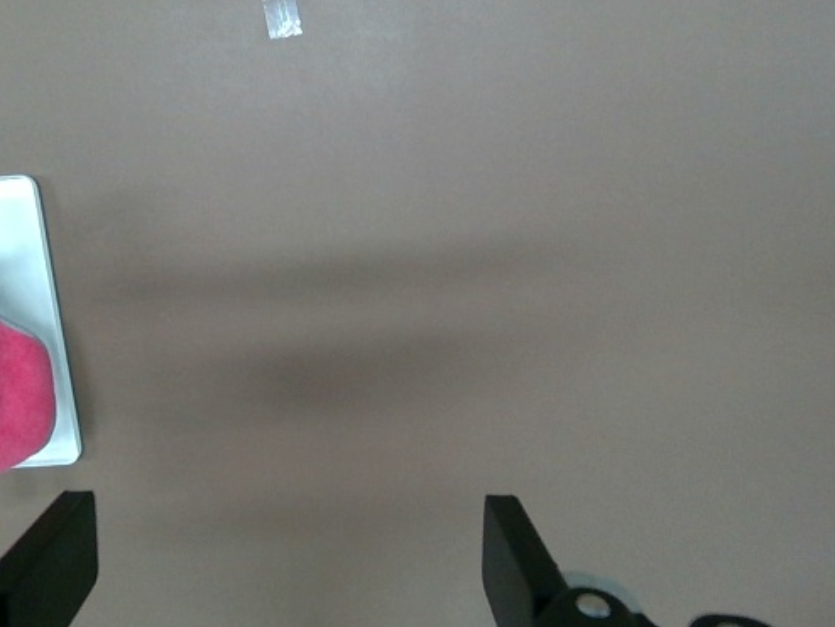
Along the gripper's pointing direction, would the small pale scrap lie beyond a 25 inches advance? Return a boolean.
false

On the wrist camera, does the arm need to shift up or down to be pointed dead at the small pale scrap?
Direction: up.

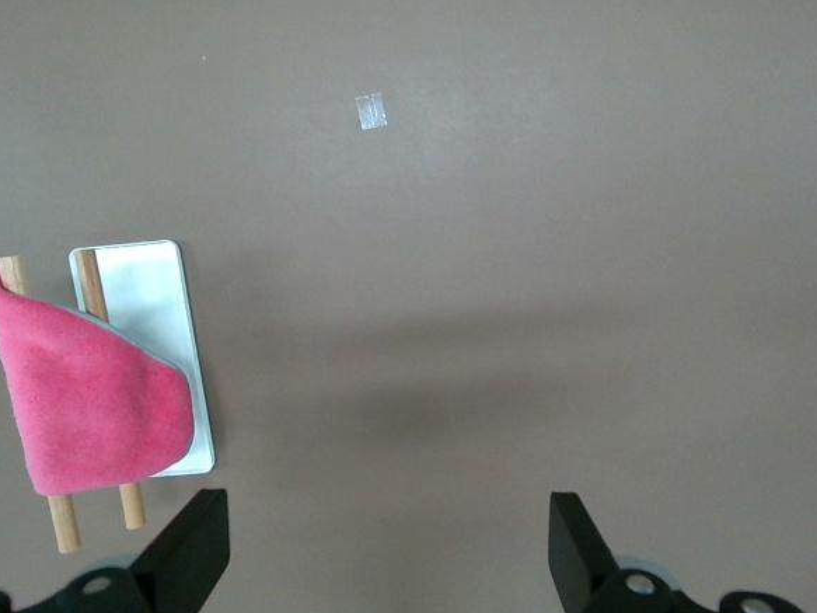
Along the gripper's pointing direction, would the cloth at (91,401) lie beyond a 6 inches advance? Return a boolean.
true

